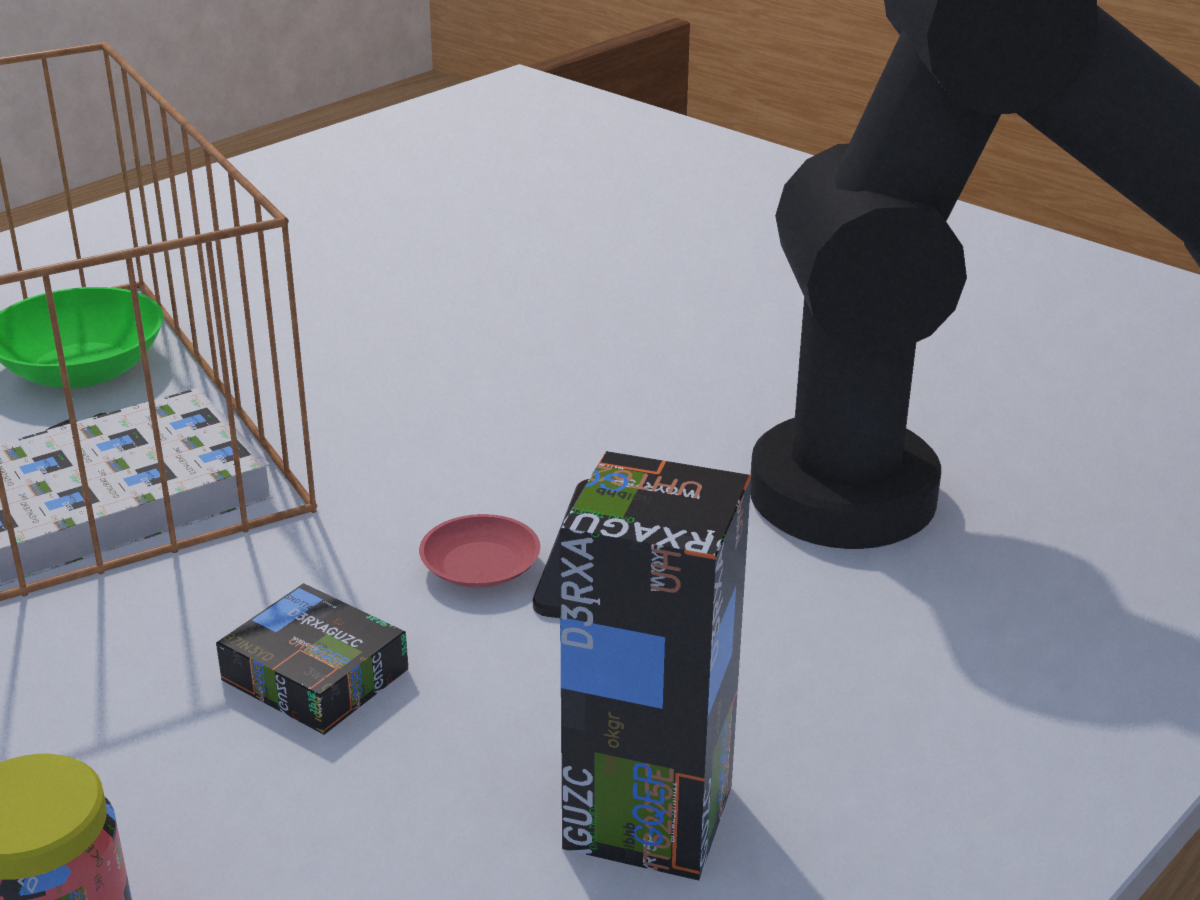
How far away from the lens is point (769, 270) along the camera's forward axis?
56.42 inches

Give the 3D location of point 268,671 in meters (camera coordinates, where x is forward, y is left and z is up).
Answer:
(0.913, 0.186, -0.124)

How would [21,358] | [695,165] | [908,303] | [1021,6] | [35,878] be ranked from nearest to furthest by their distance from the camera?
[35,878]
[1021,6]
[908,303]
[21,358]
[695,165]

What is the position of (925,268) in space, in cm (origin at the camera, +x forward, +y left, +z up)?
(97.3, -19.4, 10.8)

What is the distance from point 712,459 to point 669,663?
423mm

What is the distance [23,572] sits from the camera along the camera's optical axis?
1033 mm

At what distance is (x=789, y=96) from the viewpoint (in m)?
3.342

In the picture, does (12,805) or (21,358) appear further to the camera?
(21,358)

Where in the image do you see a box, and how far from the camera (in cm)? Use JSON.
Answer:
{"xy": [650, 659], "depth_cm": 75.4}

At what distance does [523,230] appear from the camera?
150.4cm

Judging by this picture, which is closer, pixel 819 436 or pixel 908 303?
pixel 908 303

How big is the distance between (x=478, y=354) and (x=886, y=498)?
1.266 feet

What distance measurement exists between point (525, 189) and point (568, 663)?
2.934 feet

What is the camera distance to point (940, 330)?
1336mm

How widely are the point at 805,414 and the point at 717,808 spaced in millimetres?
315

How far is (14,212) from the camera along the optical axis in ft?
10.661

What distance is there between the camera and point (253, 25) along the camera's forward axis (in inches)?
140.24

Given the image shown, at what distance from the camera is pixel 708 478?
2.518ft
